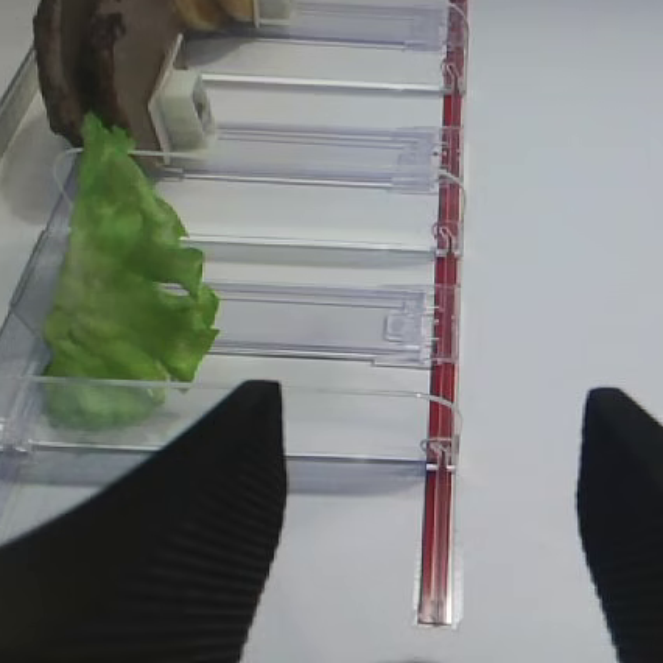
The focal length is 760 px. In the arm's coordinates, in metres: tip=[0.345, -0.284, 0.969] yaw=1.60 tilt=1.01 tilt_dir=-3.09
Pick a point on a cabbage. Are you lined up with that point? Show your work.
Cabbage: pixel (120, 290)
Spot straight below the gripper: (452, 635)
Offset right in the image ~ -0.116 m
Offset up in the image ~ 0.101 m
Image right, in the arm's axes = (cos(yaw), sin(yaw)) = (cos(1.60), sin(1.60)) = (-0.029, 1.000)
Image up, in the arm's axes = (-sin(yaw), cos(yaw)) = (-1.000, -0.029)
Move = offset right * image right + offset up * image up = -0.116 * (-0.029, 1.000) + 0.101 * (-1.000, -0.029) = (-0.098, -0.119) m
Target = tip + move = (0.345, -0.284) + (-0.098, -0.119) = (0.247, -0.403) m
Distance to move = sqrt((-0.098)**2 + (-0.119)**2) = 0.154 m
Lined up (within 0.02 m)? 0.154 >= 0.02, so no
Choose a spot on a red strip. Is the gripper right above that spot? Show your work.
Red strip: pixel (442, 305)
Spot straight below the gripper: (452, 635)
Offset right in the image ~ -0.003 m
Offset up in the image ~ 0.137 m
Image right, in the arm's axes = (cos(yaw), sin(yaw)) = (cos(1.60), sin(1.60)) = (-0.029, 1.000)
Image up, in the arm's axes = (-sin(yaw), cos(yaw)) = (-1.000, -0.029)
Move = offset right * image right + offset up * image up = -0.003 * (-0.029, 1.000) + 0.137 * (-1.000, -0.029) = (-0.137, -0.007) m
Target = tip + move = (0.345, -0.284) + (-0.137, -0.007) = (0.208, -0.291) m
Distance to move = sqrt((-0.137)**2 + (-0.007)**2) = 0.137 m
Lined up (within 0.02 m)? 0.137 >= 0.02, so no
